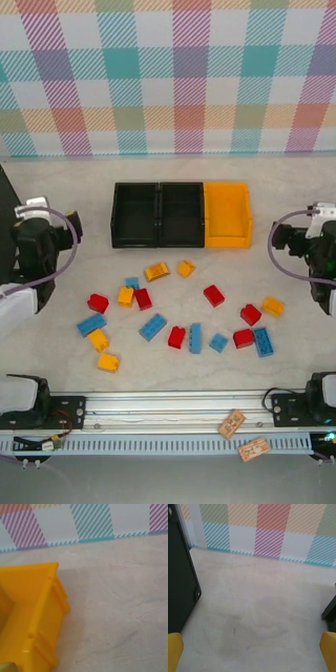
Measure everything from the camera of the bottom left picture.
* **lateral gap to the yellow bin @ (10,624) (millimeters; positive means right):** -164
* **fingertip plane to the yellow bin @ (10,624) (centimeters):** 19.1
